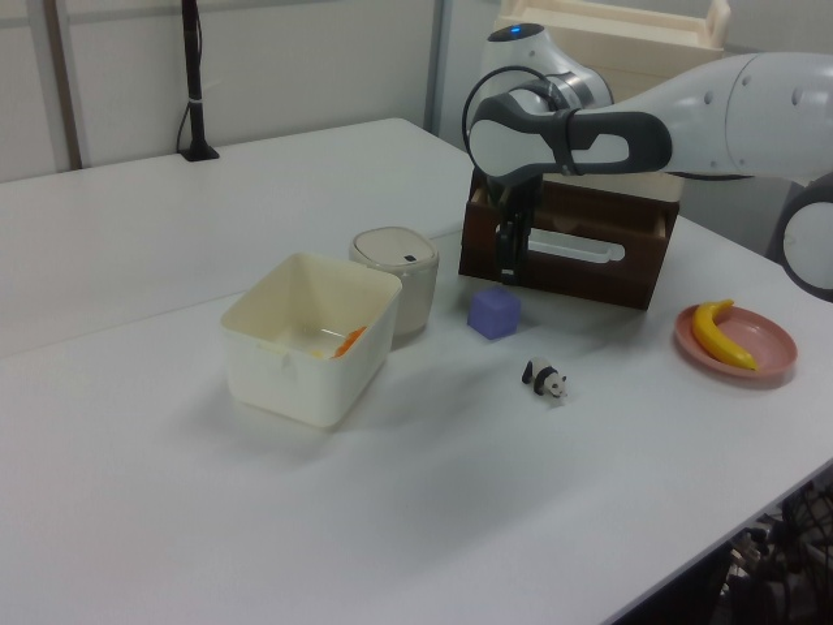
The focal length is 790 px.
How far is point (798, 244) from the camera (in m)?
0.610
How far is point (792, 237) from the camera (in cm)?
61.7
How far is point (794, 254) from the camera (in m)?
0.617
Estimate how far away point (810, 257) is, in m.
0.602
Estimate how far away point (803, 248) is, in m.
0.606
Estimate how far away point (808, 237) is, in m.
0.600
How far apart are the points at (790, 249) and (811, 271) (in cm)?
2.5
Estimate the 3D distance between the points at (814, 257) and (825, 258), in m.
0.009
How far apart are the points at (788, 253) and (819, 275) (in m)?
0.032
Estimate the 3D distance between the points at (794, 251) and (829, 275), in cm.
3.3
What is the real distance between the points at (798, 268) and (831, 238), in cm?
4.0
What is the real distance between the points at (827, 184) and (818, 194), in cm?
1.0
